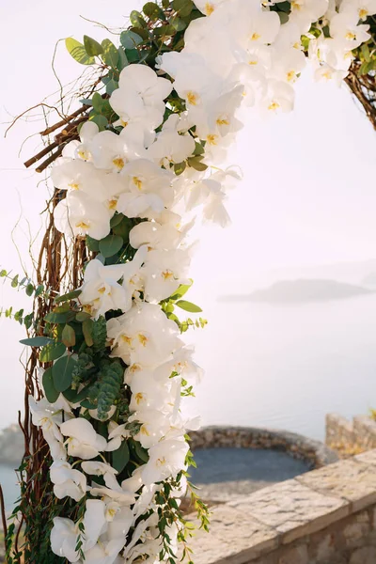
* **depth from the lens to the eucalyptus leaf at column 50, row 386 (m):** 1.3
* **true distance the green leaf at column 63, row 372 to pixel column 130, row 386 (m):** 0.1
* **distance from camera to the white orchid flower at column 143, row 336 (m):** 1.3
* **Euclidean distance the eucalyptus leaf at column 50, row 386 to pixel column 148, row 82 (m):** 0.5
